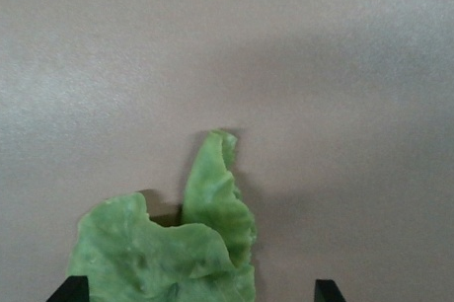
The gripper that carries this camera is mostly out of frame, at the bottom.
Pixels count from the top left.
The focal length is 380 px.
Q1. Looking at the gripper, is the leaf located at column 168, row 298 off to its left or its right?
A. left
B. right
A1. A. left

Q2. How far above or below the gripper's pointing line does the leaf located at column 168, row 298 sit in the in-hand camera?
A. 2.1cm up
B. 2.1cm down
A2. B. 2.1cm down

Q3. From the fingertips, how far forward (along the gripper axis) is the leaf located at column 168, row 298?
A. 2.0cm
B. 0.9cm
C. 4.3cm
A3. C. 4.3cm

